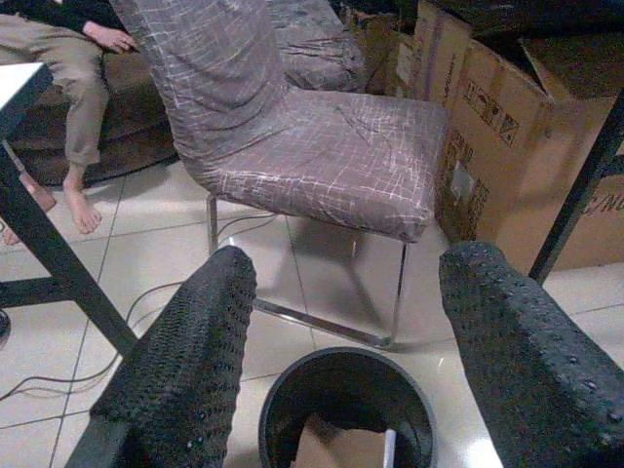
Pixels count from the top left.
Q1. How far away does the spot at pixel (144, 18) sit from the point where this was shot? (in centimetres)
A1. 61 centimetres

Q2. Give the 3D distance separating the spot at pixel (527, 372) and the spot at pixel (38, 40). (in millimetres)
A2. 1543 millimetres

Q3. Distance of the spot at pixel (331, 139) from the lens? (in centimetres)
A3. 81 centimetres

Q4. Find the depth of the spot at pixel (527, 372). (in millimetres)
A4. 64 millimetres

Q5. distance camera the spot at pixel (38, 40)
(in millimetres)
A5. 1193 millimetres

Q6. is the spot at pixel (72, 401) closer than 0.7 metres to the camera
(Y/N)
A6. N

